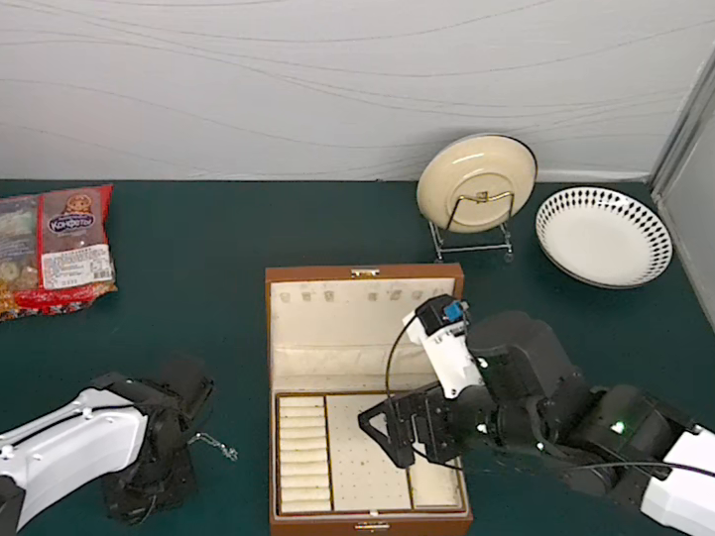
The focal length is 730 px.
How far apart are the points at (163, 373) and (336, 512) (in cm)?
26.0
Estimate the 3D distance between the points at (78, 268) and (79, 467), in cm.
55.1
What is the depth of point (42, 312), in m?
1.058
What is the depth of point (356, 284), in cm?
84.8
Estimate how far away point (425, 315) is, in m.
0.681
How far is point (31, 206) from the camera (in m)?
1.139
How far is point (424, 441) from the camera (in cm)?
66.5
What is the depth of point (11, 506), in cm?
45.4
